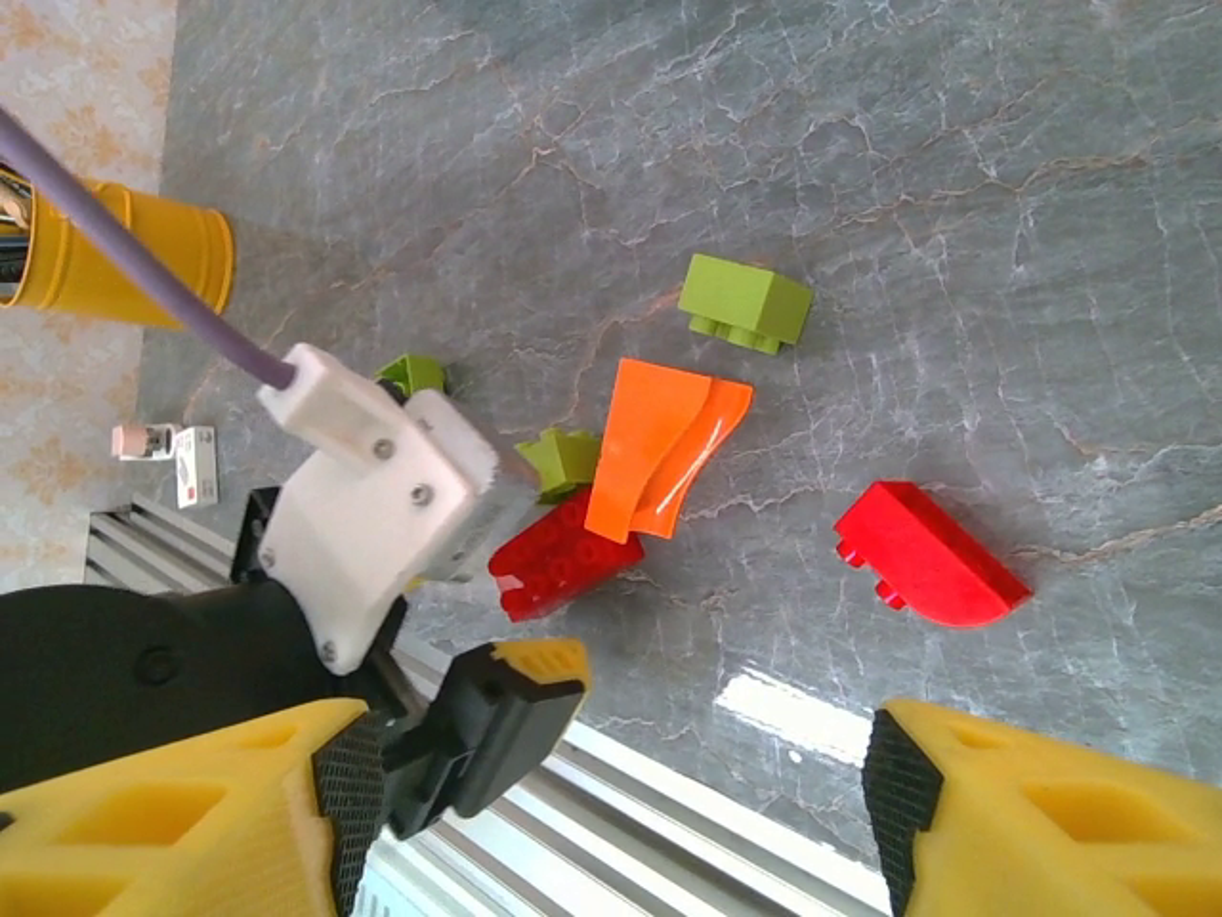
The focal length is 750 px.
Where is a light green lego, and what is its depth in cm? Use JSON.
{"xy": [739, 304], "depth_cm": 23.6}
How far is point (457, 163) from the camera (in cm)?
37.2
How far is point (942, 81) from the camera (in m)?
0.230
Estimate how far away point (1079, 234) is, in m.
0.206
